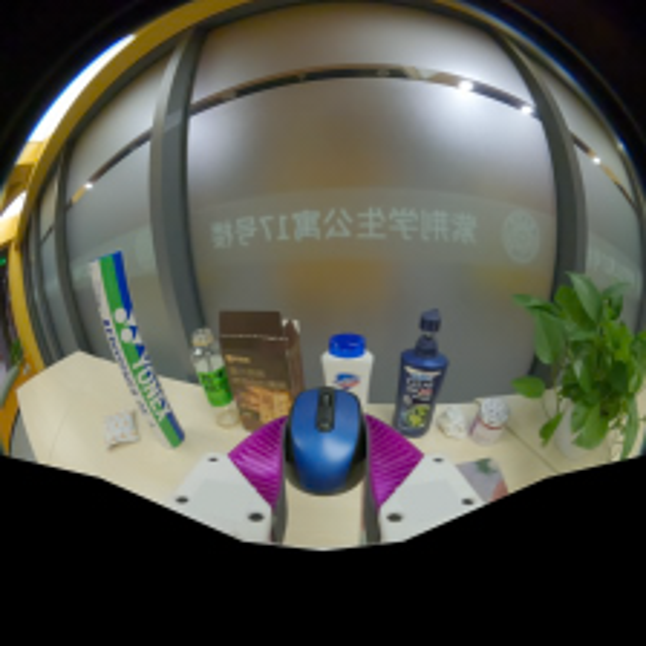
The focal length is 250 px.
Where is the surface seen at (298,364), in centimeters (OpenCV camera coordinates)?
(-4.3, 7.3, 42.9)

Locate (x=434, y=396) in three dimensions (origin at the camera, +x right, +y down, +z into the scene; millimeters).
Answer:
(182, 123, 376)

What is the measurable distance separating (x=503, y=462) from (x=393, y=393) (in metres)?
0.358

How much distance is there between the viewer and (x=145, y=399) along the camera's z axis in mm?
347

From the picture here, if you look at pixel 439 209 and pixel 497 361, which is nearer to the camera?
pixel 439 209

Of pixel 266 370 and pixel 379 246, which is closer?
pixel 266 370

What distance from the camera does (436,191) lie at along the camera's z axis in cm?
41.6

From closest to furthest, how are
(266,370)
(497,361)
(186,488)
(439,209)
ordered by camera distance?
(186,488), (266,370), (439,209), (497,361)

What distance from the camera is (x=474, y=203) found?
16.00 inches

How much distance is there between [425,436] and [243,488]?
445mm

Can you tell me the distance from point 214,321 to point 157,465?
407 millimetres

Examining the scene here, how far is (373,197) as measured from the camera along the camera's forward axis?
449 millimetres

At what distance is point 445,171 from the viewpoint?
394mm

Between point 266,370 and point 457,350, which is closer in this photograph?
point 266,370

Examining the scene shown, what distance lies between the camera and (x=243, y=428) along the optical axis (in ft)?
1.551

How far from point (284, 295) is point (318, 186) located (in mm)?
255

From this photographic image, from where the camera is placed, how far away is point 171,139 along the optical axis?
1.298 ft

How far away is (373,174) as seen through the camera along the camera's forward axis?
0.428m

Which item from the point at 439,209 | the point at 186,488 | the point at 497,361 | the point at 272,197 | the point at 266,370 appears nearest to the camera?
the point at 186,488

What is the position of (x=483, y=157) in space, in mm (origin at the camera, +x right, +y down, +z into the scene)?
(334, -346, 355)

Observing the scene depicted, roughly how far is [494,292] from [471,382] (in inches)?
9.80

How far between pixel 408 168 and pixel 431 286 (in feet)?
0.829

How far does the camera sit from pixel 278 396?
1.328 feet
